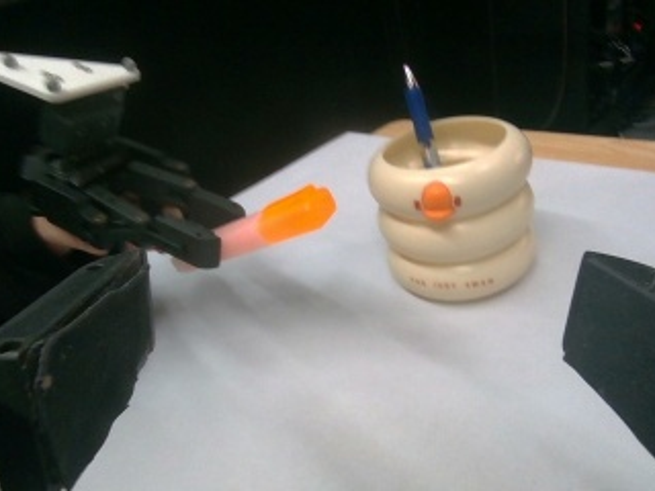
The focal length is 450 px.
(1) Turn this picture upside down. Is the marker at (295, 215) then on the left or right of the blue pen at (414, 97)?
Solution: Right
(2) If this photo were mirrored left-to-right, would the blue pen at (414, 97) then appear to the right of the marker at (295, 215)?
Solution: No
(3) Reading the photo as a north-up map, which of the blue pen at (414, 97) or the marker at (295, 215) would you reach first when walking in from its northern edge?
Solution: The blue pen
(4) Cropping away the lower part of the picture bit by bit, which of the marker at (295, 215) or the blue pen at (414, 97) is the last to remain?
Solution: The blue pen
